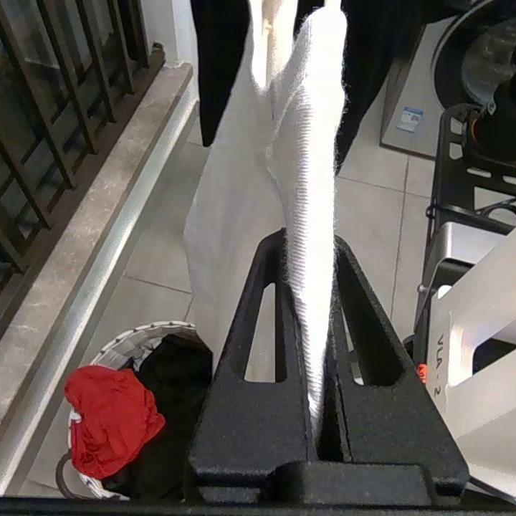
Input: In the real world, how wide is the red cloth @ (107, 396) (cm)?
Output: 17.5cm, roughly.
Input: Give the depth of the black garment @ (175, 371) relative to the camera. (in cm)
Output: Estimated at 95.6cm.
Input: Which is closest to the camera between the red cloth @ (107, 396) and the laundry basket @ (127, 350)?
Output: The red cloth is closest.
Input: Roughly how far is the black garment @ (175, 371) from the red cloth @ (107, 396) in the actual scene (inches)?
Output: The distance is about 5.5in.
